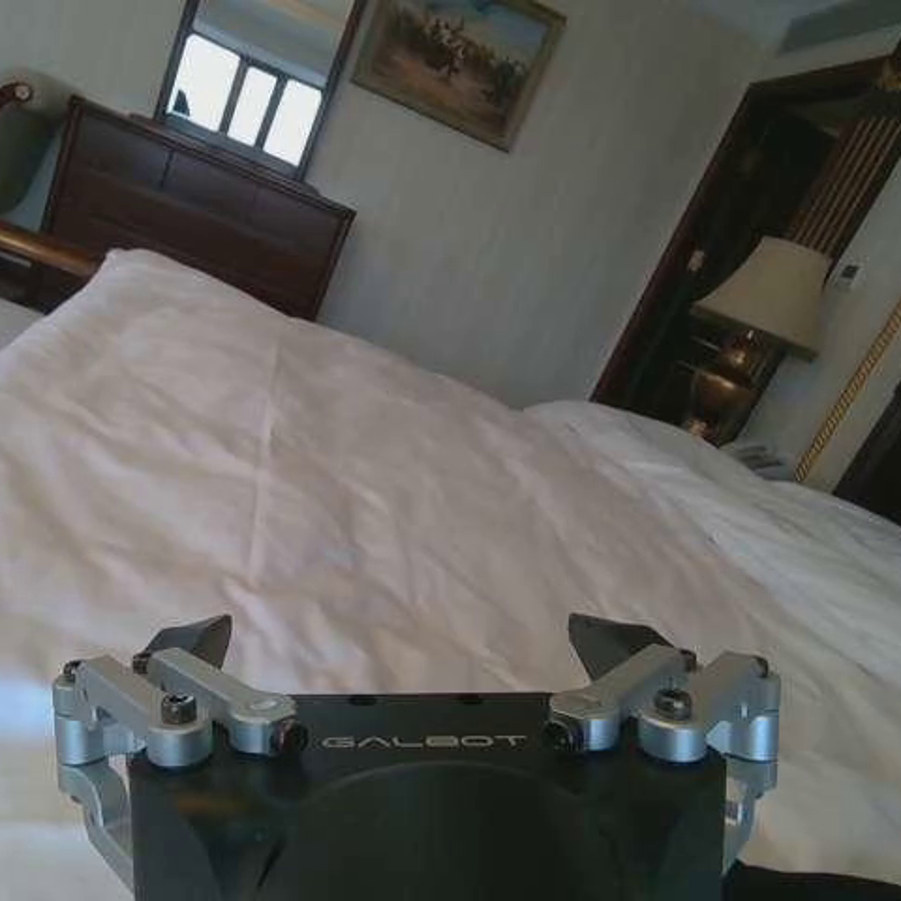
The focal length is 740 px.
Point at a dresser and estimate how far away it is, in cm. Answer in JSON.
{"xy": [136, 183], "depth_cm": 287.3}
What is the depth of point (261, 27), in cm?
313.3
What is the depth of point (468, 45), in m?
3.272
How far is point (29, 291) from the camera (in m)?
2.892
